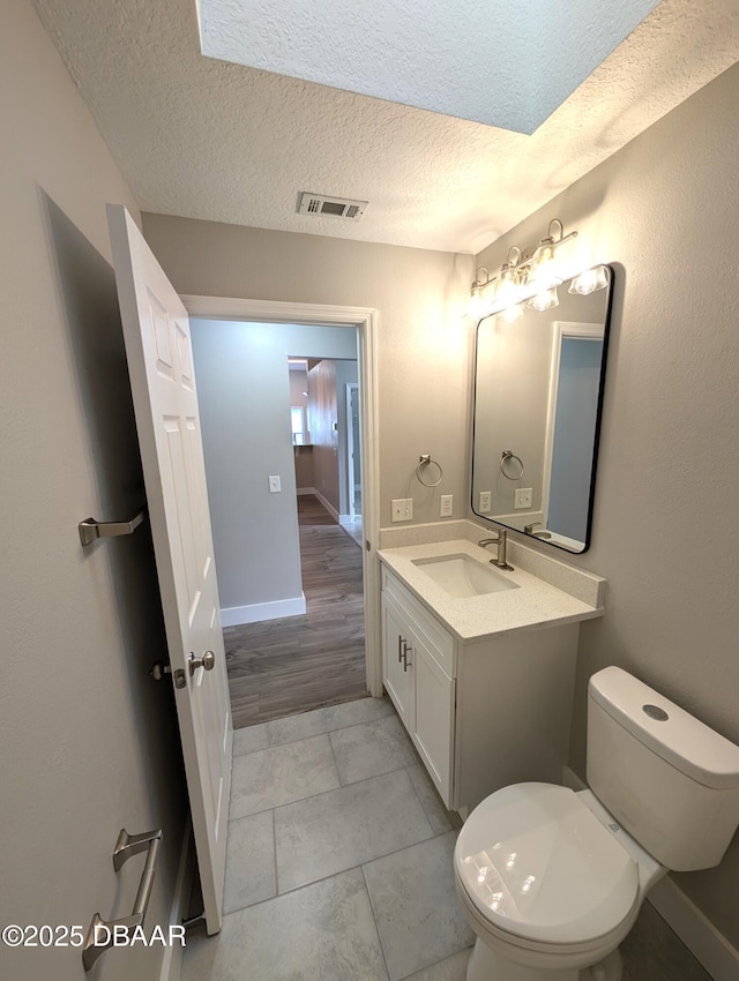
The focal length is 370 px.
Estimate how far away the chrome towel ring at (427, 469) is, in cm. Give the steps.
Endpoints: (429, 454), (429, 488)
Real size ≈ 18.0 cm
Apparent size = 488 - 454 = 34 px
Distance = focal length × real size / apparent size = 370 × 18.0 / 34 = 195.9 cm
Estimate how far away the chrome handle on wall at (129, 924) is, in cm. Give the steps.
Endpoints: (133, 834), (88, 973)
Real size ≈ 27.0 cm
Apparent size = √((133 - 88)² + (973 - 834)²) = 146 px
Distance = focal length × real size / apparent size = 370 × 27.0 / 146 = 68.4 cm
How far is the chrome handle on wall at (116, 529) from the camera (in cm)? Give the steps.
Endpoints: (78, 535), (145, 518)
Real size ≈ 14.6 cm
Apparent size = √((145 - 78)² + (535 - 518)²) = 69 px
Distance = focal length × real size / apparent size = 370 × 14.6 / 69 = 78.3 cm
